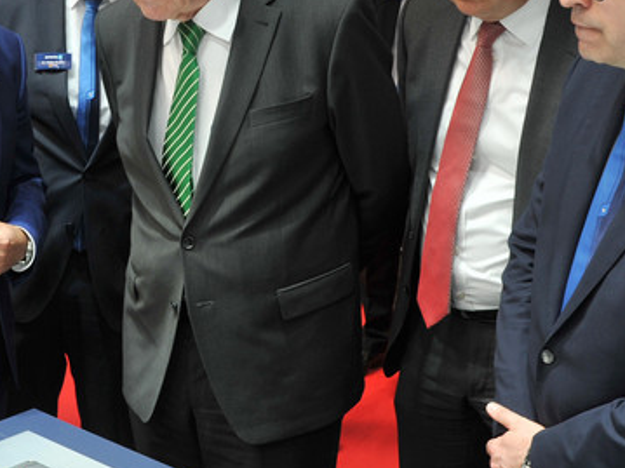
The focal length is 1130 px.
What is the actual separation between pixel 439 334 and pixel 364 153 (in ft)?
1.40

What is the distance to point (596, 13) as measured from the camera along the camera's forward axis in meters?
1.87

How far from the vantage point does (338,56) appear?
7.34ft

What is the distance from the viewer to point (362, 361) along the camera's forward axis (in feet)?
8.28

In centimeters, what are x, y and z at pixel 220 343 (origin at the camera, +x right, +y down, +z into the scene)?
(-19, 22, 227)

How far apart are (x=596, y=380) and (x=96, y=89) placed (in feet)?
4.50

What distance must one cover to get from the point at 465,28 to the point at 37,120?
1.02 m

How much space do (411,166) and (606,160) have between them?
0.60m

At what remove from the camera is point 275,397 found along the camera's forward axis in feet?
7.48

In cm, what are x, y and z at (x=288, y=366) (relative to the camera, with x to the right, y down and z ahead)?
(-5, 27, 229)

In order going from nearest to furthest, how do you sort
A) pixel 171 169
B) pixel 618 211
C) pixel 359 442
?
pixel 618 211 → pixel 171 169 → pixel 359 442

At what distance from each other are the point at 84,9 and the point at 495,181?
115 centimetres

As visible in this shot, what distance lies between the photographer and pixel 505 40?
7.96 feet

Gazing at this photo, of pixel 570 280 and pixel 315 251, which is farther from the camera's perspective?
pixel 315 251

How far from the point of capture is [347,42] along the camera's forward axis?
2249 millimetres

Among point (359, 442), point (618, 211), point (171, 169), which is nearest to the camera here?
point (618, 211)

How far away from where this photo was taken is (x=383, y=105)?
233 centimetres

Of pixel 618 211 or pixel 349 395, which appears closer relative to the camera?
pixel 618 211

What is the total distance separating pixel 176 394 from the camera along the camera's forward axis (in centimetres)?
236

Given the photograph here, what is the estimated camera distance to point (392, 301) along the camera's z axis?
9.01 feet

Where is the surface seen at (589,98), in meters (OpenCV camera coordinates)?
(0.47, -0.23, 2.05)

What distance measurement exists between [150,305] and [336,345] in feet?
1.29
